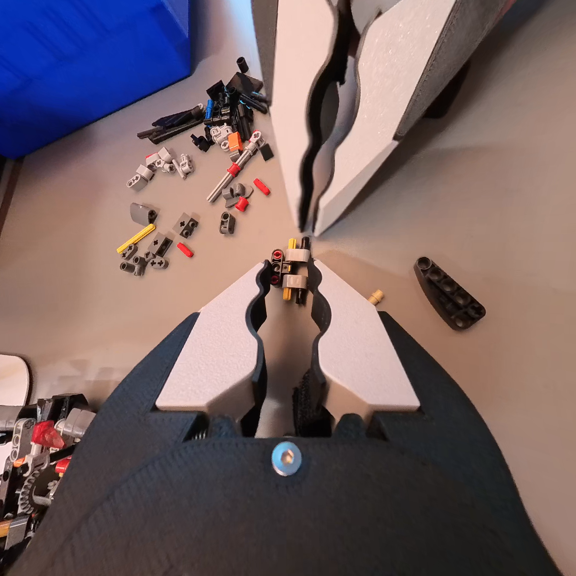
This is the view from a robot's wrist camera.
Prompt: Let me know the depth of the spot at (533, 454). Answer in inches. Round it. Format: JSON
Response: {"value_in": 4}

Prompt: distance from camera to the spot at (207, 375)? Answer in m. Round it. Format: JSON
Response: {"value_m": 0.07}

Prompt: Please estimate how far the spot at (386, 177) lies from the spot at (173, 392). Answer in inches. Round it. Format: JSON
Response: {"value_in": 6}

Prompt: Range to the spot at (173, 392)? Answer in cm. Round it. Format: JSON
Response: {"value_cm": 7}

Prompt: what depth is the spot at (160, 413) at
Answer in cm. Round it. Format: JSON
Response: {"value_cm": 6}

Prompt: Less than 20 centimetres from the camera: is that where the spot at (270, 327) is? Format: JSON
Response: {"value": true}

